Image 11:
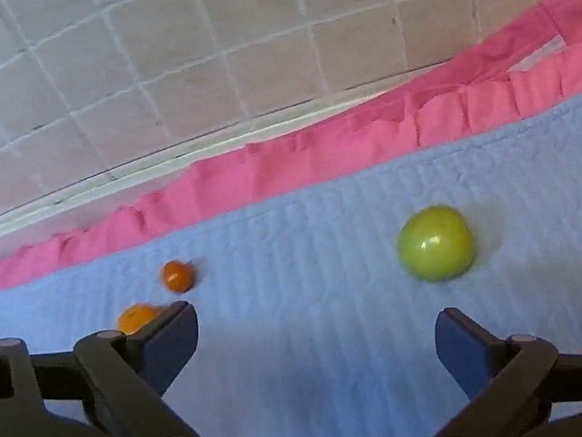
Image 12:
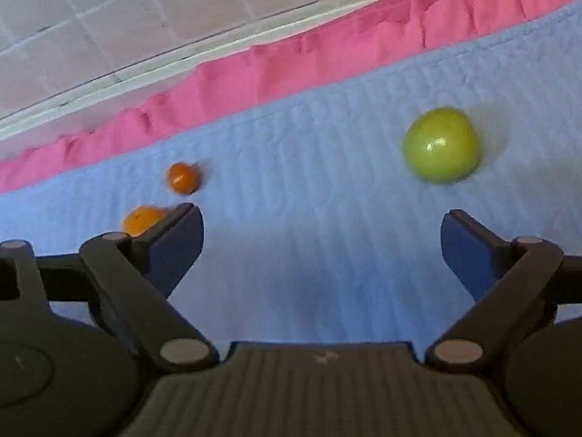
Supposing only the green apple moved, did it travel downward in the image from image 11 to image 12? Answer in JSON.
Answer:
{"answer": "no"}
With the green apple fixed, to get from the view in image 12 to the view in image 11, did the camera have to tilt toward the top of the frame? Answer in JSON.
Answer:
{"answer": "yes"}
